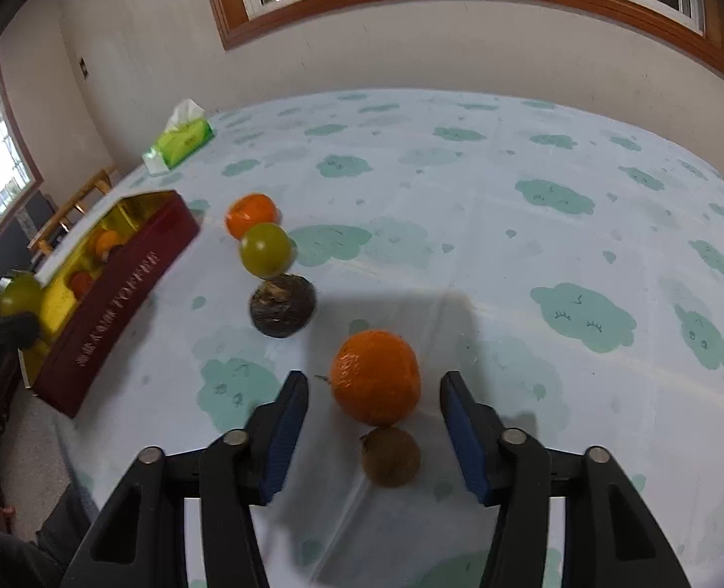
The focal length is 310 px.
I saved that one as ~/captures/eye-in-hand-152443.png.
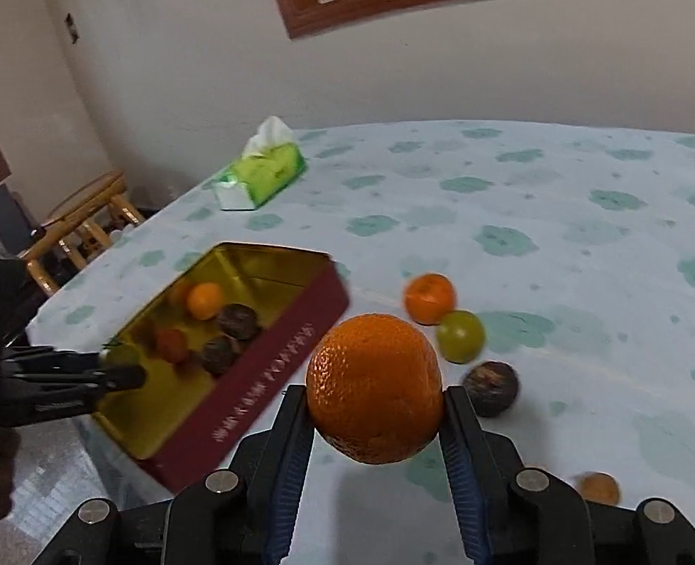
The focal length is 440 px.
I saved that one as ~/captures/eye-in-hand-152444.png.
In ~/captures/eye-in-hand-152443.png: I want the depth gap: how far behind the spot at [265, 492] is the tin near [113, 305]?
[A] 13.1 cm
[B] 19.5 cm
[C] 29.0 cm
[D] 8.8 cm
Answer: A
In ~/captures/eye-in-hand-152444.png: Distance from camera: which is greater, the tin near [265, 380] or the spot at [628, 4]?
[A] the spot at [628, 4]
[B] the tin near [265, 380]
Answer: A
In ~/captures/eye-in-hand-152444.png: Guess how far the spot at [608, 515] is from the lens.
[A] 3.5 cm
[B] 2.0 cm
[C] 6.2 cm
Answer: C
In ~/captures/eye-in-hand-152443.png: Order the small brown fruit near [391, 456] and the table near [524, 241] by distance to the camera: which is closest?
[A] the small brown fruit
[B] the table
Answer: A
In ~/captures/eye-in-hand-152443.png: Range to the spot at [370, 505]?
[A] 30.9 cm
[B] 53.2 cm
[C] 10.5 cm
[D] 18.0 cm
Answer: C
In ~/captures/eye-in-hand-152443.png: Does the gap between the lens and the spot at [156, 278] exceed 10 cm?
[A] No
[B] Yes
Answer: B
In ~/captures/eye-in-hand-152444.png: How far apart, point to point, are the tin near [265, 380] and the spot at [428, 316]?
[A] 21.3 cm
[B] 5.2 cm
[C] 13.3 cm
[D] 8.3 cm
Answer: C
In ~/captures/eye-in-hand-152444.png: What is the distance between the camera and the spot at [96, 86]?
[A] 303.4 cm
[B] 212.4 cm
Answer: B
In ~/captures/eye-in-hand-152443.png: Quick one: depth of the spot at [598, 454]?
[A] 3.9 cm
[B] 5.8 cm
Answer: B
